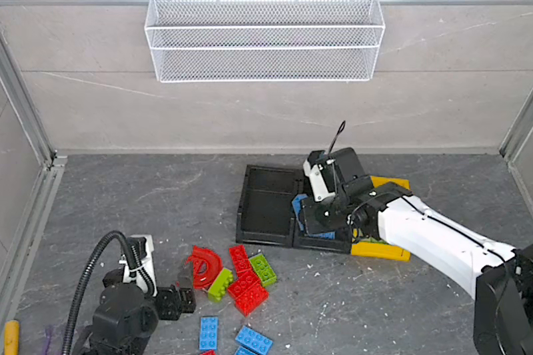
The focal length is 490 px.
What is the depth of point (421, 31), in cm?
101.4
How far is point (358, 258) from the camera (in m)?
1.030
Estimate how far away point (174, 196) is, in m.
1.148
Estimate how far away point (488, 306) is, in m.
0.521
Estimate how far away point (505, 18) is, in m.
0.996
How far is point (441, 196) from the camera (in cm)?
115.2
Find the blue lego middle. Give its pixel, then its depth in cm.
(246, 337), 90.5 cm
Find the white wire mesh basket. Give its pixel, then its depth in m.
(296, 42), 0.958 m
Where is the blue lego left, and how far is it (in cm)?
(210, 327), 91.8 cm
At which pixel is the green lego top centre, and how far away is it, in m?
(267, 276), 0.991 m
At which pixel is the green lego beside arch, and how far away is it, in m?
(223, 280), 0.969 m
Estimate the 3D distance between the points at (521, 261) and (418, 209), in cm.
13.7
